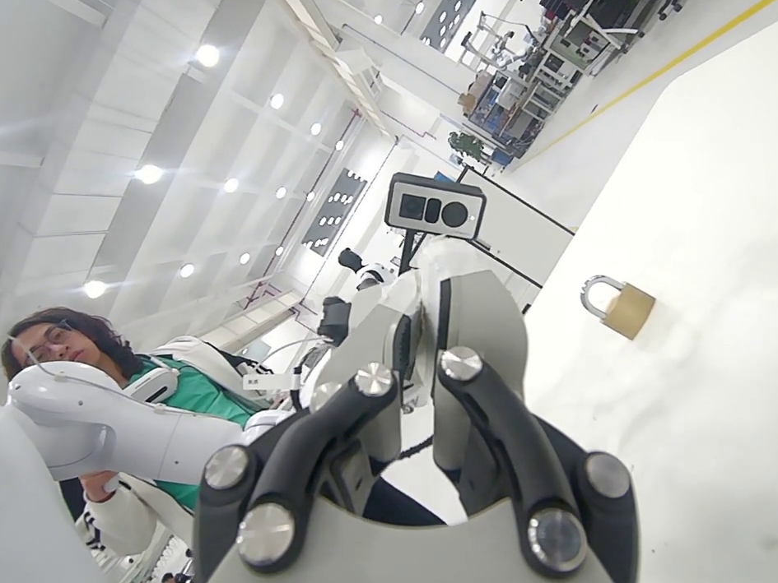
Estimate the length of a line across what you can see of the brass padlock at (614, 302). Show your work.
Physical span ≈ 4.2 cm
Opposite edges: (603, 323), (626, 282)
Span in pixels = √((626 − 603)² + (323 − 282)²) = 47 px
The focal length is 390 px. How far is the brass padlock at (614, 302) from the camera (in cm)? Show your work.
Distance = focal length × physical span / span in pixels = 390 × 4.2 / 47 = 34.9 cm
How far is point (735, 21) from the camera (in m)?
2.123
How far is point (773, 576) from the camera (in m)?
0.152
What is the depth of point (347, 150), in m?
6.467
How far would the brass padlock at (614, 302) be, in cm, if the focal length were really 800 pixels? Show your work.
Distance = focal length × physical span / span in pixels = 800 × 4.2 / 47 = 71.5 cm
